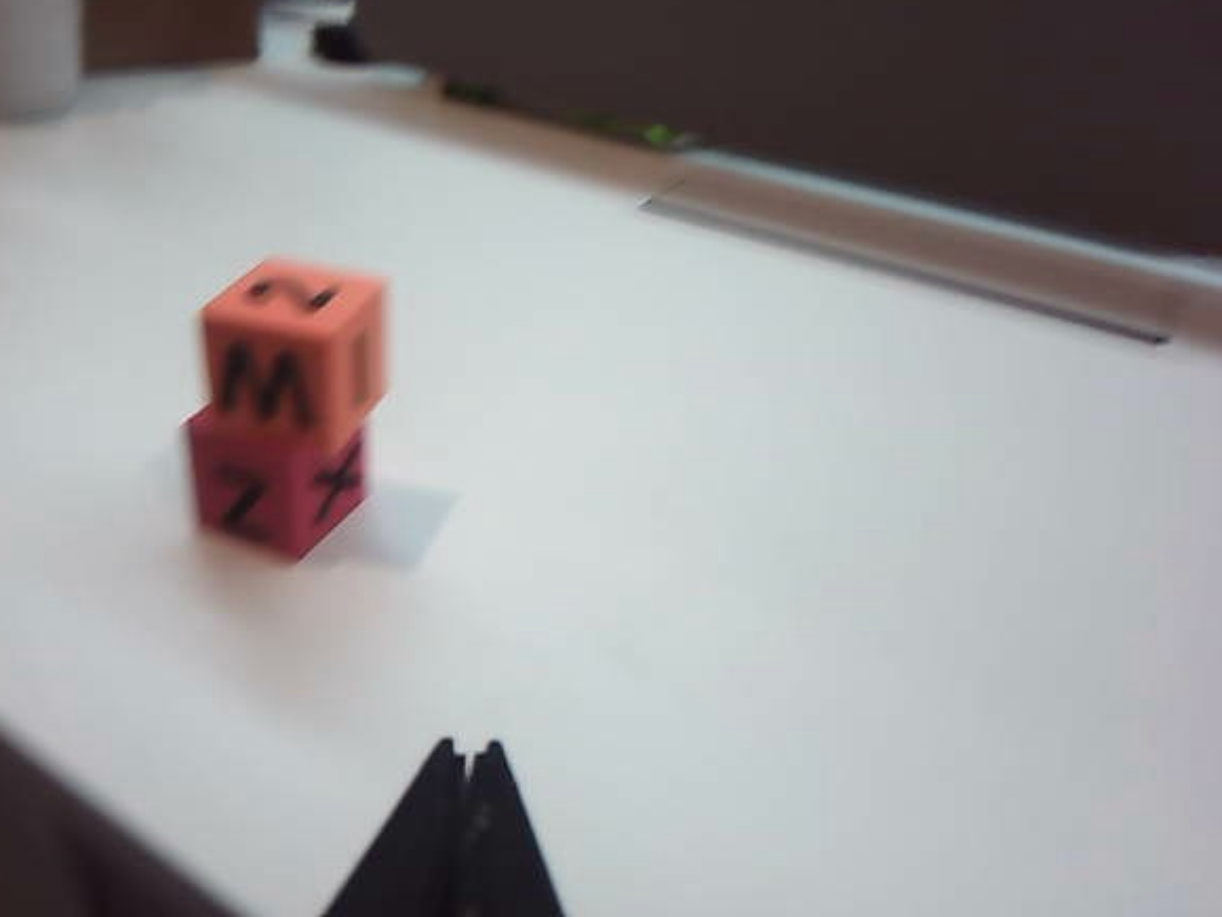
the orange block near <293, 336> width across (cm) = 6.5
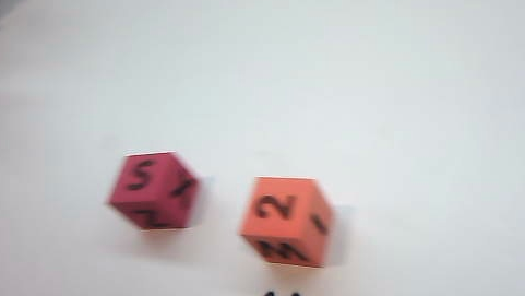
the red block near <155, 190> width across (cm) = 6.8
